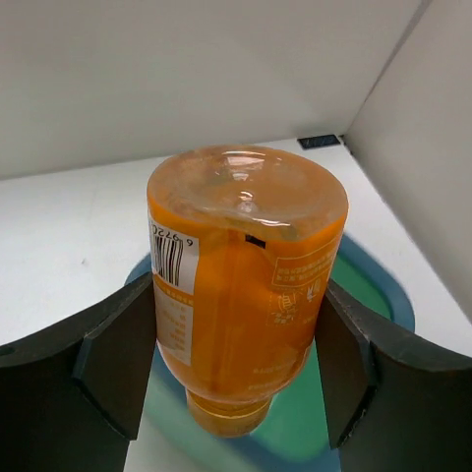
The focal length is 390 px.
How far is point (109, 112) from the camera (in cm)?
56.9
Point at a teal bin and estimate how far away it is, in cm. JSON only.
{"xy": [390, 298], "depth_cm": 36.0}
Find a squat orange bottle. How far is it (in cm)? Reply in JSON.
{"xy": [243, 266], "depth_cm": 10.3}
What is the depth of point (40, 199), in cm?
57.2
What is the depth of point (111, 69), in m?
0.51
